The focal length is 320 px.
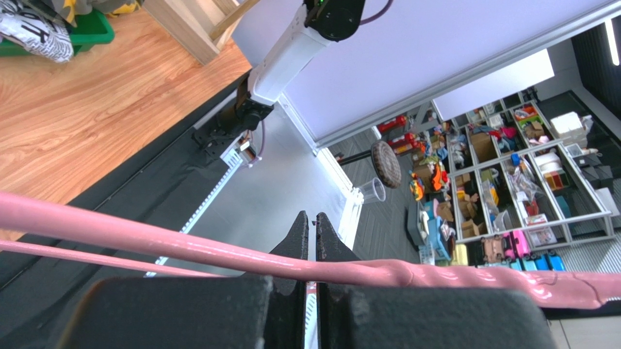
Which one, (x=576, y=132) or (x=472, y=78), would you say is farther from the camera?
(x=576, y=132)

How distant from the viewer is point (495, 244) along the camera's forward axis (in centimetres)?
381.9

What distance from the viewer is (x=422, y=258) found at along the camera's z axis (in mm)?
3860

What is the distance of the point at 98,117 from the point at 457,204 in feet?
14.793

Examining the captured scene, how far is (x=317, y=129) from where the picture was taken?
101.4 cm

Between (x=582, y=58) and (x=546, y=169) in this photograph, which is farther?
(x=582, y=58)

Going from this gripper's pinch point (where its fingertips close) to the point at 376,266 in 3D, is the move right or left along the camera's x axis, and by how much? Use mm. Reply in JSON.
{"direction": "right", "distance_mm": 17}

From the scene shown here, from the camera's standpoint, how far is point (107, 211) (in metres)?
0.465

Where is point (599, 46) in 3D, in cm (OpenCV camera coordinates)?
(371.9, -171.8, 407.9)

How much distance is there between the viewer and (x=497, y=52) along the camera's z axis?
2.473ft

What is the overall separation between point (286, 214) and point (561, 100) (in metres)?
5.665

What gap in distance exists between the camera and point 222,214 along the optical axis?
2.081 ft

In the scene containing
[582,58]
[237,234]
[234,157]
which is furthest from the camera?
[582,58]

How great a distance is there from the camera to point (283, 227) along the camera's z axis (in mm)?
774

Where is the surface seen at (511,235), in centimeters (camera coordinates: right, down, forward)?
(238.6, 70.1, 378.8)

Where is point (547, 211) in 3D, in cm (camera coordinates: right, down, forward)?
(288.7, 41.6, 386.7)

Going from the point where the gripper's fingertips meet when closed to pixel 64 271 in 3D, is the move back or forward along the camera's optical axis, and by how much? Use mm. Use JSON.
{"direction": "forward", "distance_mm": 251}

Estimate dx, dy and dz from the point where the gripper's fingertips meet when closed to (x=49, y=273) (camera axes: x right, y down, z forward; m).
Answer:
(-0.330, 0.100, 0.239)

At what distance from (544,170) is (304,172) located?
4511 millimetres

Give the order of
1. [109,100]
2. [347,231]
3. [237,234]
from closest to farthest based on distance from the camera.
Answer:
[109,100] < [237,234] < [347,231]

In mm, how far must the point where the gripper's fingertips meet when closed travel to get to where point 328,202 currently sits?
842

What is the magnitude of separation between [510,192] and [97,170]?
4758 millimetres

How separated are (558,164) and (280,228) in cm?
477.9

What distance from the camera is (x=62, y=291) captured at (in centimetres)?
39.2

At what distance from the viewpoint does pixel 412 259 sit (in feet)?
11.829

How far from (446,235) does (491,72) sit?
3610 millimetres

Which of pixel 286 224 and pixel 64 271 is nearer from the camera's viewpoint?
pixel 64 271
